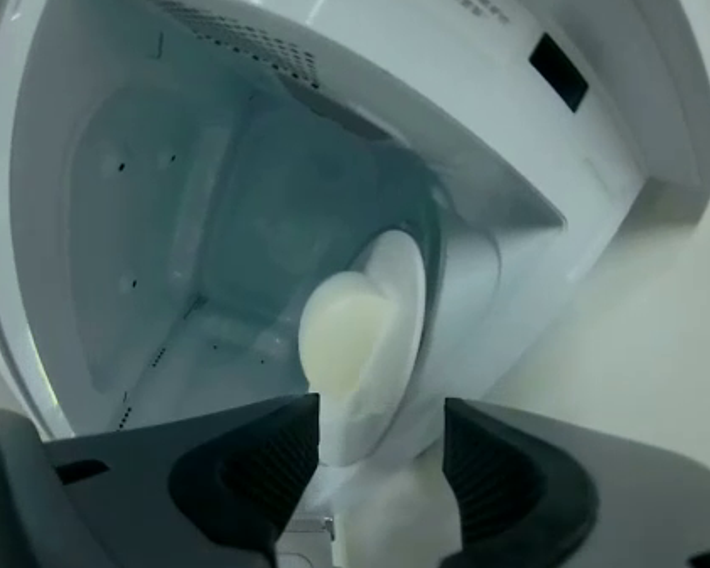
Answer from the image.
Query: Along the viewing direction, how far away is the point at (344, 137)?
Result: Somewhere near 272 mm.
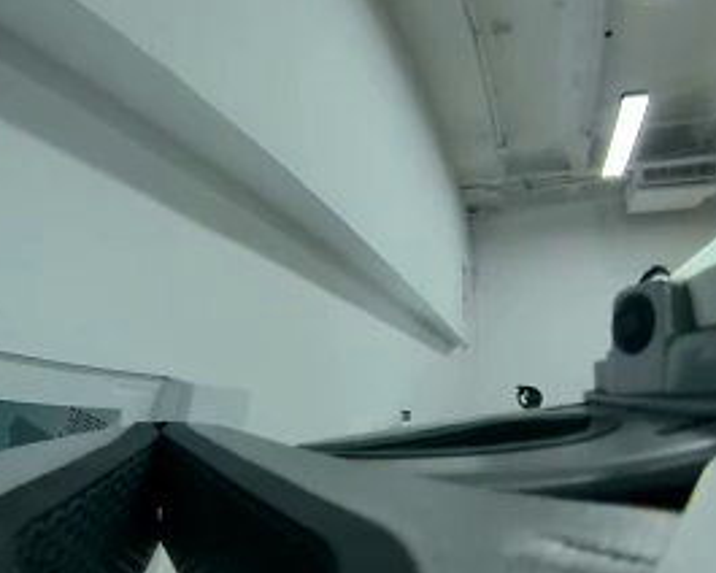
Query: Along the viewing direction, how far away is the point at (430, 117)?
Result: Somewhere near 3148 mm.
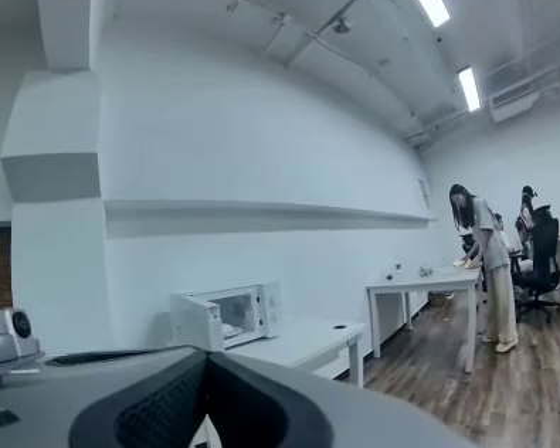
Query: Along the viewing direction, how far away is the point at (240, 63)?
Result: Somewhere near 1643 mm.
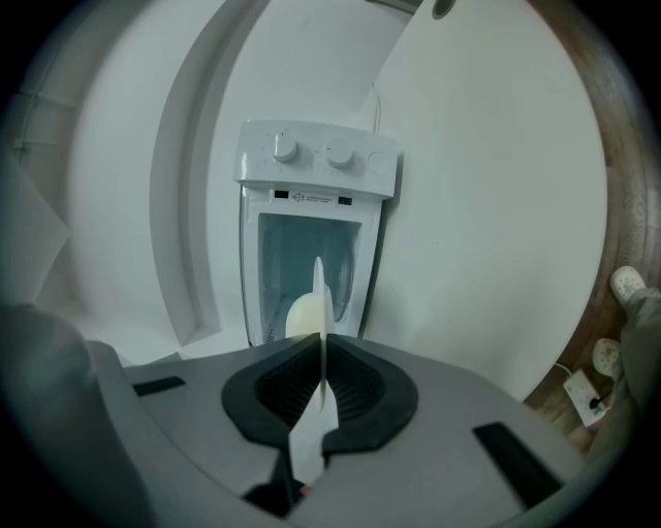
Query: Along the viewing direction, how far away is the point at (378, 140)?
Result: Somewhere near 194 mm.
